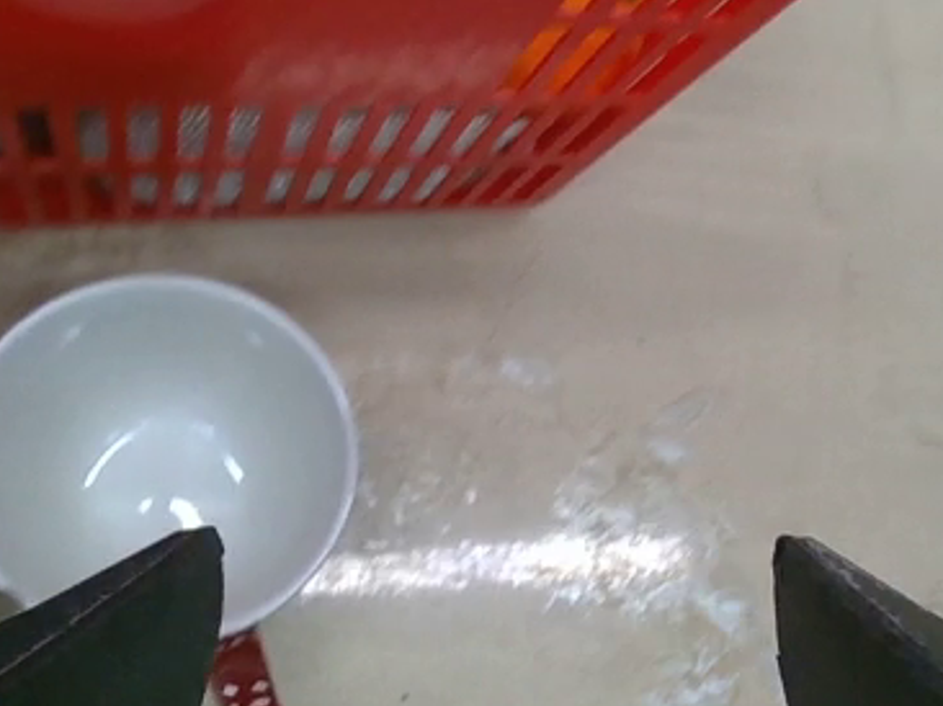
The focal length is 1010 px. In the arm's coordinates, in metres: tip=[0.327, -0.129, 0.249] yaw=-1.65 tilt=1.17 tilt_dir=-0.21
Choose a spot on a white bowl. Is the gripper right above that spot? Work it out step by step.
White bowl: pixel (148, 408)
Spot straight below the gripper: (319, 648)
Offset right in the image ≈ -0.068 m
Offset up in the image ≈ 0.080 m
Image right, in the arm's axes = (cos(yaw), sin(yaw)) = (cos(-1.65), sin(-1.65)) = (-0.079, -0.997)
Image up, in the arm's axes = (-sin(yaw), cos(yaw)) = (0.997, -0.079)
Move = offset right × image right + offset up × image up = -0.068 × (-0.079, -0.997) + 0.080 × (0.997, -0.079) = (0.085, 0.061) m
Target = tip + move = (0.327, -0.129) + (0.085, 0.061) = (0.412, -0.068) m
Length of the move = √(0.085² + 0.061²) = 0.105 m
Lined up (within 0.02 m)? 0.105 ≥ 0.02, so no
